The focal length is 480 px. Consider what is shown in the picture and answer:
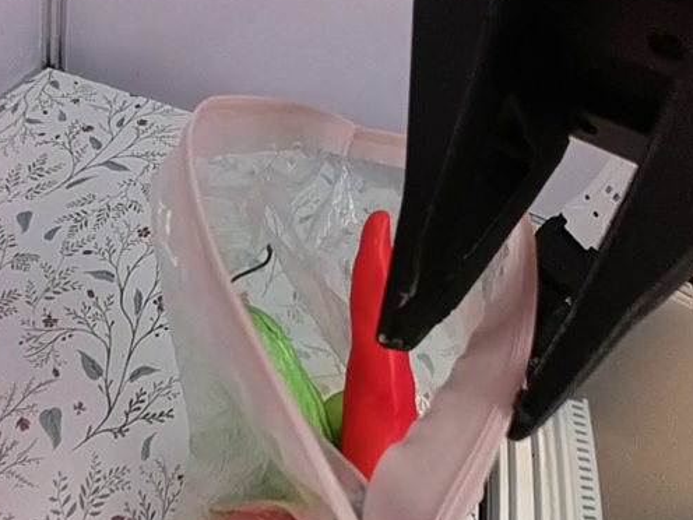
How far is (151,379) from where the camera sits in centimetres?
36.1

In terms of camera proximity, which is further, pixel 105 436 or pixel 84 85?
pixel 84 85

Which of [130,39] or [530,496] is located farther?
[130,39]

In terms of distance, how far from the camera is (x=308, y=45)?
1.908 feet

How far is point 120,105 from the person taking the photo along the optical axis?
23.10 inches

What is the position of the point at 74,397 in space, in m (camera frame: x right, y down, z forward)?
(-0.217, 0.108, 0.327)

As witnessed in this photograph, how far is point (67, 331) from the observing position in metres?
0.36

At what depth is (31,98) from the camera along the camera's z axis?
1.778ft

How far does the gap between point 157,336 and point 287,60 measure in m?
0.40

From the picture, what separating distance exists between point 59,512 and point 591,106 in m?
0.38

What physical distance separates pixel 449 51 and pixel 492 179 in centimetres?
3.3

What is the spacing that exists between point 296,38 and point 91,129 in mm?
291

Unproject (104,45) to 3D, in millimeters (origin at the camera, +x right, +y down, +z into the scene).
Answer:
(-377, -326, 619)

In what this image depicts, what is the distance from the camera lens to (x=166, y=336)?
0.39m

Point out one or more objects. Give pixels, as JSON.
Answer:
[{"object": "pinkish zipper", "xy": [460, 403]}]

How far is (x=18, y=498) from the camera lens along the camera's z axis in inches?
10.20

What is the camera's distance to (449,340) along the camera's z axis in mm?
482

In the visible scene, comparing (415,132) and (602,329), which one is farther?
(415,132)
